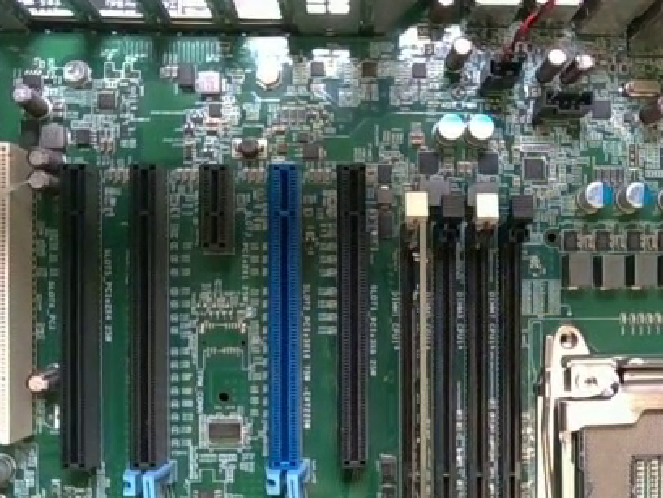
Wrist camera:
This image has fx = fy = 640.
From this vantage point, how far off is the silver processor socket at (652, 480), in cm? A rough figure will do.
Approx. 19 centimeters.
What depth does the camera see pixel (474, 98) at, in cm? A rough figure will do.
Approx. 20 centimeters.
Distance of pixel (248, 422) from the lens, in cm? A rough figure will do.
Approx. 20 centimeters.
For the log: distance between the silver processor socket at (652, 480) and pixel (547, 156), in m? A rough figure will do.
Approx. 0.11 meters.
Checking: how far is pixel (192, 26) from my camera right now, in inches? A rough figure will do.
Approx. 8 inches.
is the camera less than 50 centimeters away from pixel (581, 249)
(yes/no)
Yes.
